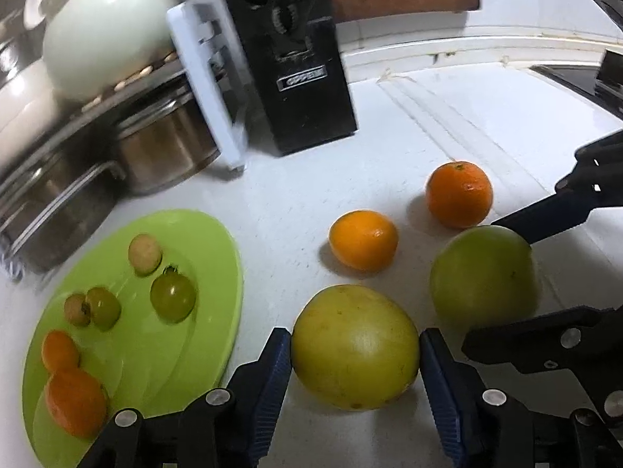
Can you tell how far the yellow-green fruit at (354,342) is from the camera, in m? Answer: 0.103
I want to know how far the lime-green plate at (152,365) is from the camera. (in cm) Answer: 15.4
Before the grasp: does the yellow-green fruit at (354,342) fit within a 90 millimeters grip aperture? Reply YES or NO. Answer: YES
